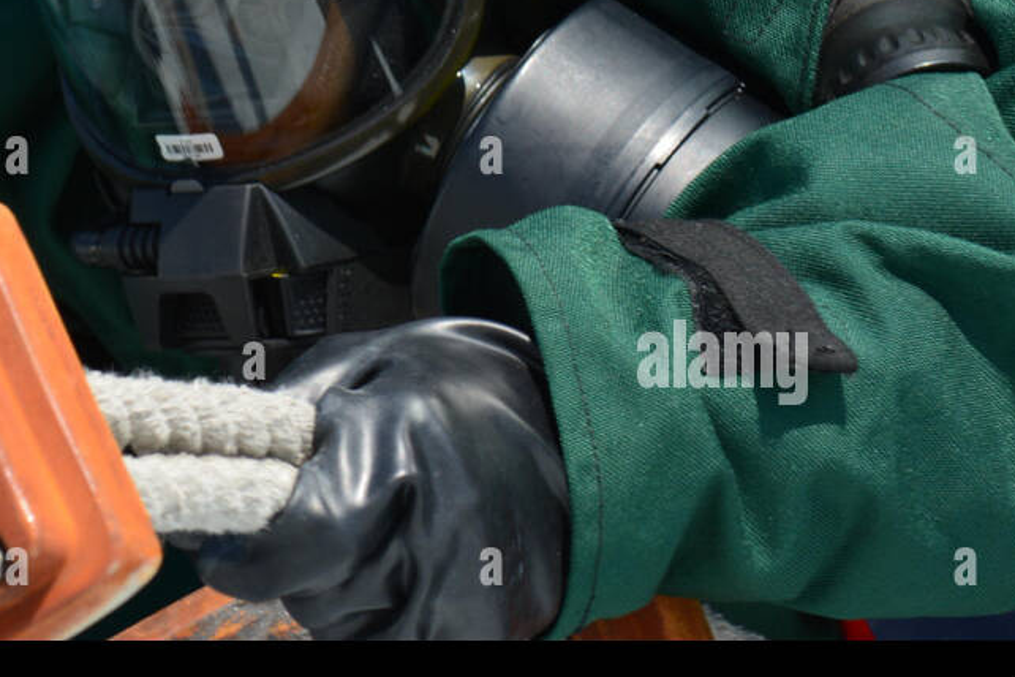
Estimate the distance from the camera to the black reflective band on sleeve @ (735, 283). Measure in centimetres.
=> ~112.4 cm
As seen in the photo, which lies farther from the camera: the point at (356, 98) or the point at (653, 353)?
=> the point at (356, 98)
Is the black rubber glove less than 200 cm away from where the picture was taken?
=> yes
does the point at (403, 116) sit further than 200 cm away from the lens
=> no
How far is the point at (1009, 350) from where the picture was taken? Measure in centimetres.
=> ~113.9 cm
